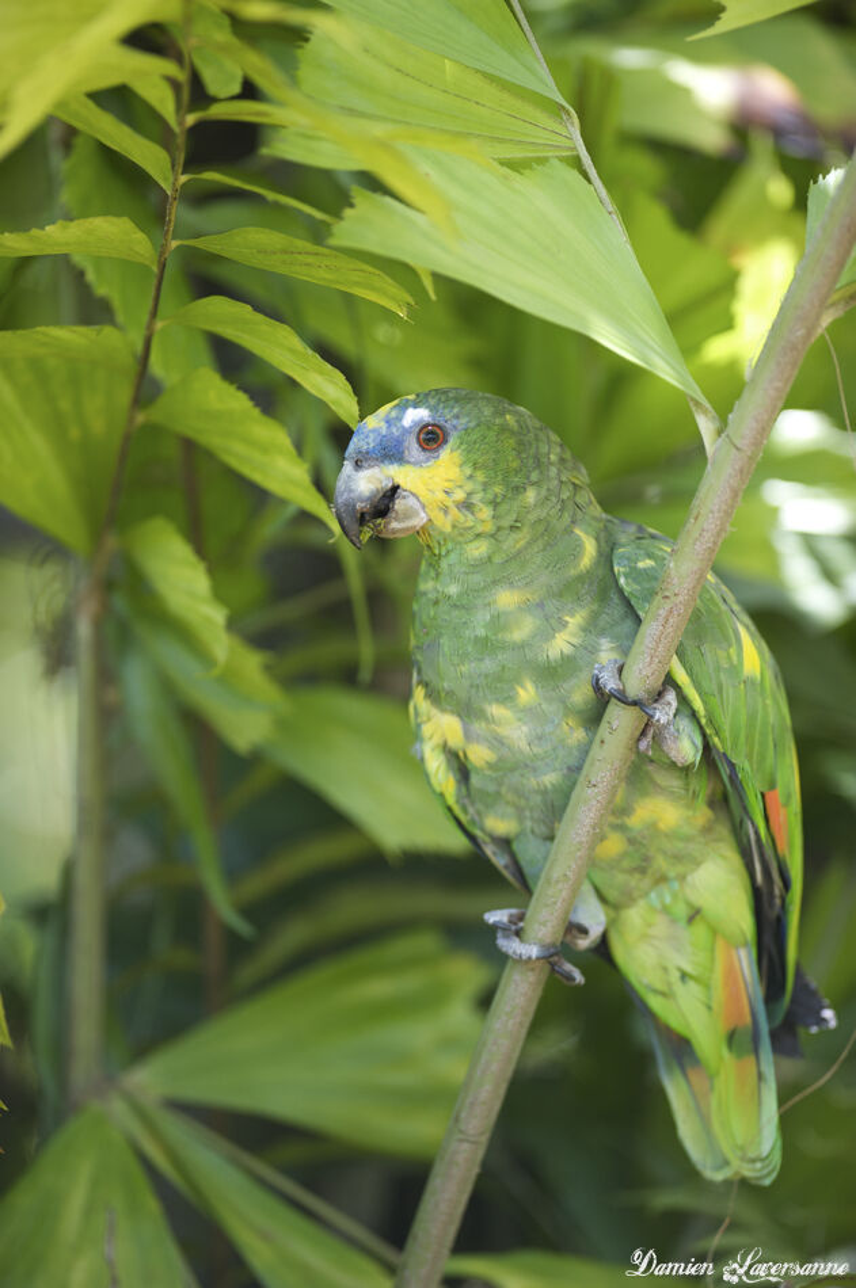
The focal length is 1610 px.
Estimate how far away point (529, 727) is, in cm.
58.3
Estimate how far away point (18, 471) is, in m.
0.62
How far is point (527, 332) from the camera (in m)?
0.83
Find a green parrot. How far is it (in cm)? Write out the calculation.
Position in the image: (540, 720)
Endpoints: (421, 395), (779, 1159)
Apparent span = √((779 − 421)² + (1159 − 395)²) = 844 px
Real span ≈ 31.0 cm
Distance = focal length × real span ÷ apparent span = 1610 × 31.0 ÷ 844 = 59.1 cm
